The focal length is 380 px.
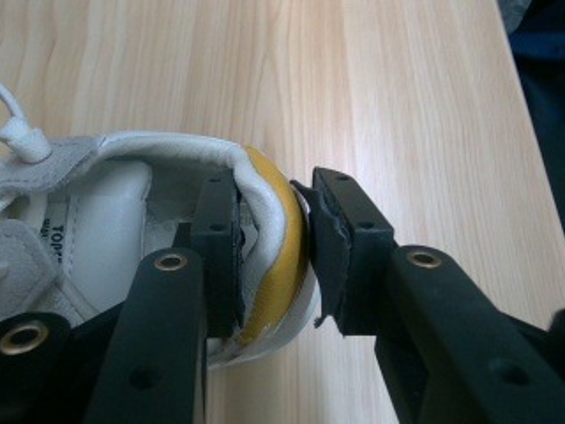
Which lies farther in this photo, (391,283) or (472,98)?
(472,98)

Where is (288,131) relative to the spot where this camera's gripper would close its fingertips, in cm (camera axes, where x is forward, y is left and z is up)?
(6.7, -0.7, 3.2)

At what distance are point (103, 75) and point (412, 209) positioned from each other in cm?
15.5

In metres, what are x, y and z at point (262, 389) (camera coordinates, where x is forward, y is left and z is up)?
(0.136, 0.007, -0.063)

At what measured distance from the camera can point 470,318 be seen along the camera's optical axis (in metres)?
0.06

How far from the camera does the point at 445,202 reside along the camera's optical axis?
0.552 feet

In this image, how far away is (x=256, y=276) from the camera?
0.309 ft

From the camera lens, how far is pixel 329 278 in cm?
9.3

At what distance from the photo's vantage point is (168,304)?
0.06 m

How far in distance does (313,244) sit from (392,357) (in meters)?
0.04

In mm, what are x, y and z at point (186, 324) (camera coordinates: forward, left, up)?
(60, 15, -18)

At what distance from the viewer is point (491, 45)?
201 millimetres

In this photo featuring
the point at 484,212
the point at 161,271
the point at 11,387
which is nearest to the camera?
the point at 11,387

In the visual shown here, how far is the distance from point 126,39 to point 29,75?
0.162 ft

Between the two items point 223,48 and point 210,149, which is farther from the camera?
point 223,48

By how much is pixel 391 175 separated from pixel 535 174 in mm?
64

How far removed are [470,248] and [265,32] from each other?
0.14m

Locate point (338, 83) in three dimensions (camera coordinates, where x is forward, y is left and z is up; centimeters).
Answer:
(18.5, -2.6, 6.1)

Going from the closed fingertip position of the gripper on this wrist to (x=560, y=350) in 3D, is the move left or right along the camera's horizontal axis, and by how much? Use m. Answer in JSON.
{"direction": "right", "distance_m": 0.049}

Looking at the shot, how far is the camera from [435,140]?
179 mm

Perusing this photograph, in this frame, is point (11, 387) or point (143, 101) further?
point (143, 101)

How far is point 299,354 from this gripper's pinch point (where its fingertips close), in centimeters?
6.7

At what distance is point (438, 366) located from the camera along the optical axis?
59mm

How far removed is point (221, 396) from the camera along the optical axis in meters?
0.13

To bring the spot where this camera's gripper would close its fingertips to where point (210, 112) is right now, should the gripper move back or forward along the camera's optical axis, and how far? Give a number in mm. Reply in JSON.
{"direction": "forward", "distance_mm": 67}

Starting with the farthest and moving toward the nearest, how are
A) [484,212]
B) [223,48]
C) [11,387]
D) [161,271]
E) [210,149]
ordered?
[223,48]
[484,212]
[210,149]
[161,271]
[11,387]

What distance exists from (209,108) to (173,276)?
12.1 centimetres
